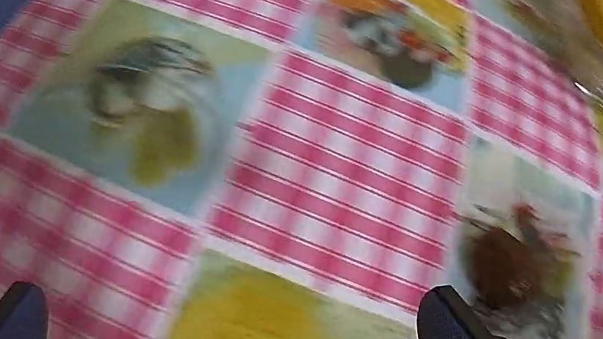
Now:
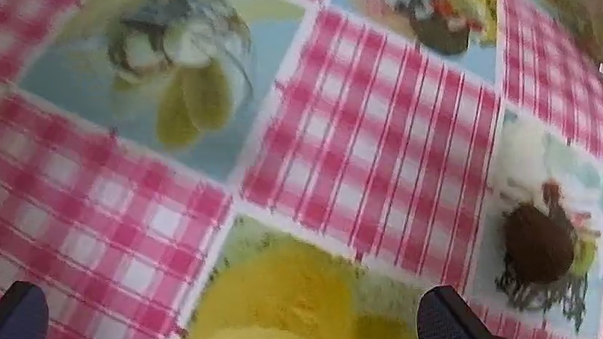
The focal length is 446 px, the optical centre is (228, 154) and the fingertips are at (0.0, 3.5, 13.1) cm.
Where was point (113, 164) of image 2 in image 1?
[91, 202]
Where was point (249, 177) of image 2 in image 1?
[216, 212]
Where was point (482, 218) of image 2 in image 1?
[450, 245]
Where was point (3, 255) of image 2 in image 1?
out of view
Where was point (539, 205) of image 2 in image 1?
[511, 228]
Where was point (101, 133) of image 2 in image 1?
[81, 174]
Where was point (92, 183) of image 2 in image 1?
[72, 219]
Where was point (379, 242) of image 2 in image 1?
[343, 271]
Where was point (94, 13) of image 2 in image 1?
[75, 62]
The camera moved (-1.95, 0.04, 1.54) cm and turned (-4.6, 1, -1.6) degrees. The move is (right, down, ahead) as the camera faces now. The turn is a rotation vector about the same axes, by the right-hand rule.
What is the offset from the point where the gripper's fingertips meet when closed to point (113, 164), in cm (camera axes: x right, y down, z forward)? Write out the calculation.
Match in image 1: (91, 202)
Lens distortion: too large to triangulate
Depth ≈ 19.2 cm
Right of the camera ≈ -5.1 cm
Down from the camera ≈ 0.4 cm
From the fingertips = (right, down, depth) − fingertips = (-5.1, 0.4, 19.2) − (0.0, 3.5, 13.1) = (-5.1, -3.1, 6.1) cm
Is that point where the fingertips would close? no
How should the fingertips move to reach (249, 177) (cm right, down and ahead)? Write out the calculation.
Match in image 1: (216, 212)
Lens distortion: small
Corrected for the turn = (216, 212) rotated by (4.6, -1, 1.6) degrees = (207, 175)
Shift in x = 207 − 249 = -42 px
Pixels from centre = 207 − 228 = -21 px
Depth = (focal length × move right − pixels from centre × move ahead) / shift = (446 × (-1.95) − (-21) × 1.54) / (-42) = (-869.7 − (-32.34)) / (-42) = -837.36 / (-42) = 19.9 cm
Right of the camera = (x − centre x) × depth / focal length = (249 − 228) × 19.9 / 446 = 0.9 cm
Down from the camera = (y − centre y) × depth / focal length = (177 − 154) × 19.9 / 446 = 1.0 cm
From the fingertips = (right, down, depth) − fingertips = (0.9, 1.0, 19.9) − (0.0, 3.5, 13.1) = (0.9, -2.5, 6.8) cm
Is that point where the fingertips would close? no
